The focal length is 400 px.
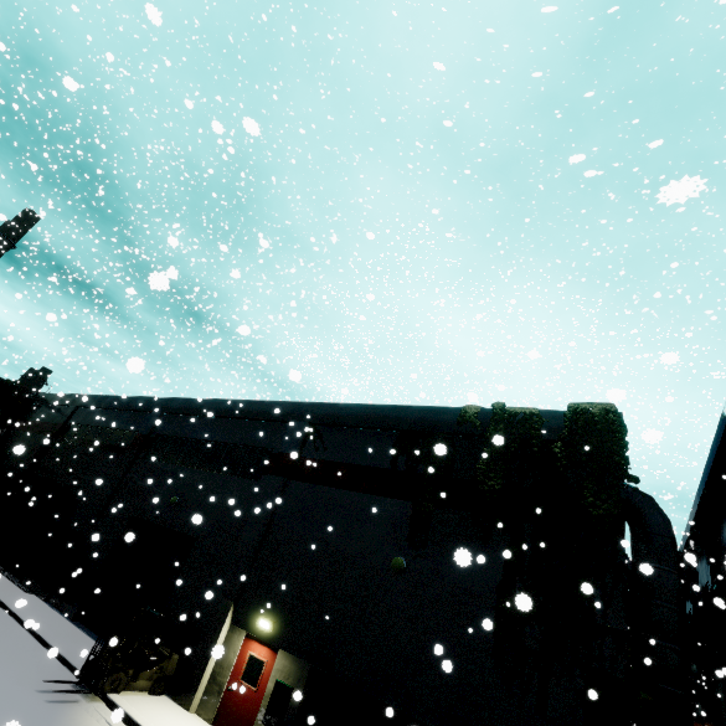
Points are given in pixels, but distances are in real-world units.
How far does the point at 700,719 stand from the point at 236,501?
41.0 metres

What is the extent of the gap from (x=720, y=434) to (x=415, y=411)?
14.1m

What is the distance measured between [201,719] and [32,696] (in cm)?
457

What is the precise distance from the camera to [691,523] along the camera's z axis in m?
17.0

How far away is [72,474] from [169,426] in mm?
7683

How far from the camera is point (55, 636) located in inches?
544

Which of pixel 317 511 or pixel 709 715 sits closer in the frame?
pixel 317 511

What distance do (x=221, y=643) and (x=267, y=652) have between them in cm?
186

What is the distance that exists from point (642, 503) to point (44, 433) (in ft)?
118

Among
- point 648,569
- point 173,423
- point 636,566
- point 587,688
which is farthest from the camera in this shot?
point 173,423

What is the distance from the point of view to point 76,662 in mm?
12137

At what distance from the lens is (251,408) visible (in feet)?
62.3

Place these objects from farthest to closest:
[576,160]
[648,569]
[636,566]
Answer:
[636,566] → [648,569] → [576,160]

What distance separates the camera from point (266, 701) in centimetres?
1115

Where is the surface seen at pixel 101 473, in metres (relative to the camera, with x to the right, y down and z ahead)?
(-14.91, 6.36, 22.01)

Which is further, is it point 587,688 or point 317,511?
point 317,511

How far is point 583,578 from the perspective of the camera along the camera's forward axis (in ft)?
31.0

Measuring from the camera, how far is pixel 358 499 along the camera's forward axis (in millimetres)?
13718

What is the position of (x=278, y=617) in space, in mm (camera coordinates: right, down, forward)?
(-2711, 8148, 12465)

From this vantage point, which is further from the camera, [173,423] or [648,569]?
[173,423]

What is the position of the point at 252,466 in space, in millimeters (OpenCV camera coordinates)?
(-4858, 4567, 17145)

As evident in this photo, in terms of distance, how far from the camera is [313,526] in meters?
13.9

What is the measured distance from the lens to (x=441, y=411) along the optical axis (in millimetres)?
14098
